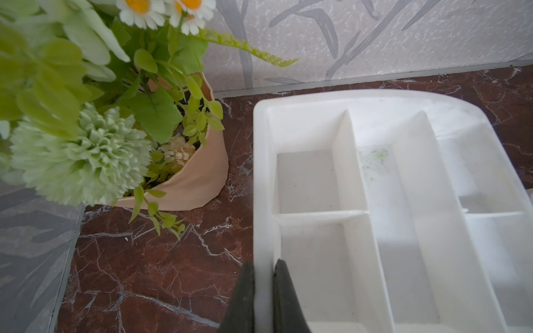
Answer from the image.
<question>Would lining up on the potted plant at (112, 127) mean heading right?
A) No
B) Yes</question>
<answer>A</answer>
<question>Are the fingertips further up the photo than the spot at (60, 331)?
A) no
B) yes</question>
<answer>B</answer>
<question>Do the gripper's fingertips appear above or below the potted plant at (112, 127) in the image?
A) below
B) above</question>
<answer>A</answer>
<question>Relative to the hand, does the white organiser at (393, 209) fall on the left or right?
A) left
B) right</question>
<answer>B</answer>
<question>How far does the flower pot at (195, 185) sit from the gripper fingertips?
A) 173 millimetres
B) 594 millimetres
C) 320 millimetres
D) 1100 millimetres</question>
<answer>A</answer>
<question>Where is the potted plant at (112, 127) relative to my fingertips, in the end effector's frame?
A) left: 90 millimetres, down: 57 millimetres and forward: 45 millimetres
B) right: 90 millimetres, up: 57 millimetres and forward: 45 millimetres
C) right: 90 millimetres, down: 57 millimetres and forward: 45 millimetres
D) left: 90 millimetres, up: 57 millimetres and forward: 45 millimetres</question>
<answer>D</answer>
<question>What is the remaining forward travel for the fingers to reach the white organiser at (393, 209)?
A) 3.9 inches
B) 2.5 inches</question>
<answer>B</answer>
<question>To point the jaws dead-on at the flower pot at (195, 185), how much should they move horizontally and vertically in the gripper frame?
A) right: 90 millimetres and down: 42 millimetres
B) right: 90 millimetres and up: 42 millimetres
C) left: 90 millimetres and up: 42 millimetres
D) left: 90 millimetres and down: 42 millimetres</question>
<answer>D</answer>
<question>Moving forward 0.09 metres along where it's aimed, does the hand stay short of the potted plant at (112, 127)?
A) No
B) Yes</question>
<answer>A</answer>
